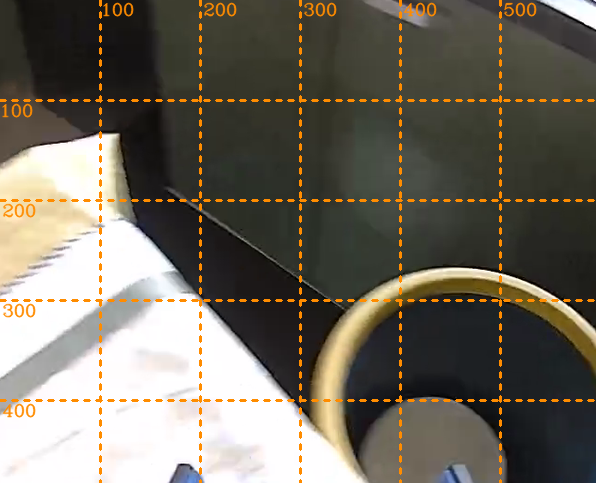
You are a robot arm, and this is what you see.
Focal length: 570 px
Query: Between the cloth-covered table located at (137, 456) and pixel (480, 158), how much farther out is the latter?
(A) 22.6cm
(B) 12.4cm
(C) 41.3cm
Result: (C)
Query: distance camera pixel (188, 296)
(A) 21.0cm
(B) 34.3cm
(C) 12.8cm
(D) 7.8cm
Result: (B)
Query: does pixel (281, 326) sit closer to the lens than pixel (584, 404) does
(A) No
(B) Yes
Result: (A)
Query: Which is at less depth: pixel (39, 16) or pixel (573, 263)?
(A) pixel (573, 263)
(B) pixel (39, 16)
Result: (A)
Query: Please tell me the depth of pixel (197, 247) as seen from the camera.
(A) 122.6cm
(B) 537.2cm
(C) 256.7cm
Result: (A)
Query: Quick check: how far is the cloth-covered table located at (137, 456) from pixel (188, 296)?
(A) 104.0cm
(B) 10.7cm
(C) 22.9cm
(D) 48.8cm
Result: (B)
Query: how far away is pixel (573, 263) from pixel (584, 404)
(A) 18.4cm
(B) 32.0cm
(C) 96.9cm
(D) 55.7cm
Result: (B)
